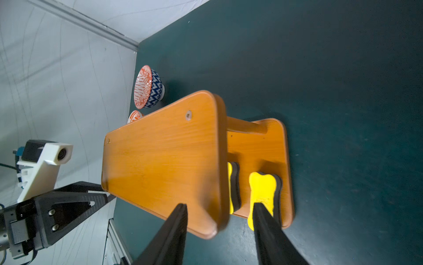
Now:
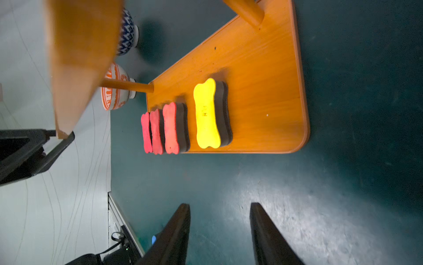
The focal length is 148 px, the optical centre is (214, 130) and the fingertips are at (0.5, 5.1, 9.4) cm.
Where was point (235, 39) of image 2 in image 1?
[247, 137]
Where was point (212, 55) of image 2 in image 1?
[229, 140]
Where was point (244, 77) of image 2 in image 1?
[252, 165]
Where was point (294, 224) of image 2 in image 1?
out of view
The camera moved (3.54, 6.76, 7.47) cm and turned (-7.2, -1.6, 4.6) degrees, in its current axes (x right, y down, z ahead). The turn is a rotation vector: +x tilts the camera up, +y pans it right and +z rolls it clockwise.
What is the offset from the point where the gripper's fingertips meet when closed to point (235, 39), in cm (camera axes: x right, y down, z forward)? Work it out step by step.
Same point in image 1: (247, 137)
Lens distortion: small, but non-square pixels can throw off triangulation
Depth ≈ 16.3 cm
Right of the camera ≈ 2.4 cm
Down from the camera ≈ -9.2 cm
Offset = (right, down, depth) − fingertips = (2.4, -9.2, 16.3) − (0.5, 5.1, 9.4) = (1.9, -14.3, 6.9) cm
Is that point where the fingertips would close? no
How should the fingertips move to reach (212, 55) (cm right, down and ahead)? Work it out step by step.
Same point in image 1: (229, 140)
Lens distortion: small, but non-square pixels can throw off triangulation
Depth ≈ 18.7 cm
Right of the camera ≈ -0.2 cm
Down from the camera ≈ -8.7 cm
Offset = (right, down, depth) − fingertips = (-0.2, -8.7, 18.7) − (0.5, 5.1, 9.4) = (-0.7, -13.8, 9.3) cm
Is that point where the fingertips would close? no
